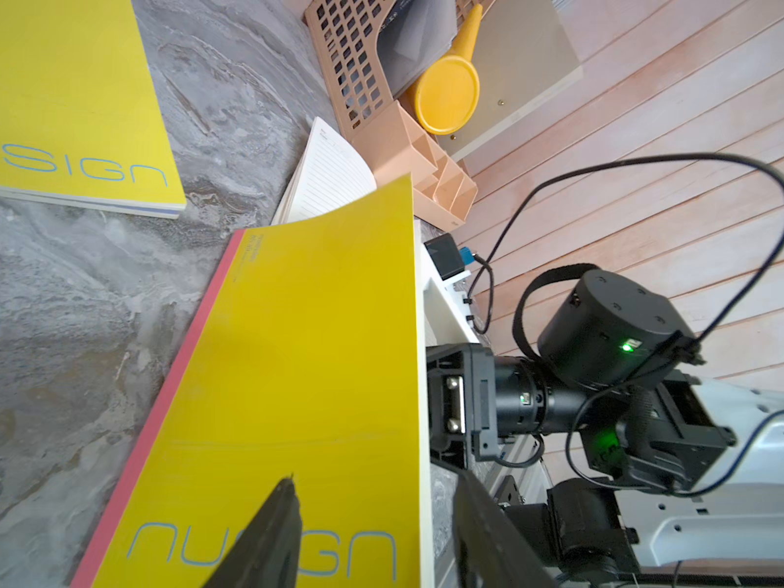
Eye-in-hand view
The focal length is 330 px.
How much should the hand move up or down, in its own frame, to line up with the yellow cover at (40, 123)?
3.5 inches up
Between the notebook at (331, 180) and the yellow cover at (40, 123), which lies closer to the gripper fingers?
yellow cover
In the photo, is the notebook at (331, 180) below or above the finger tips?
above
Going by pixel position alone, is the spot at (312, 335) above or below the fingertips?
above
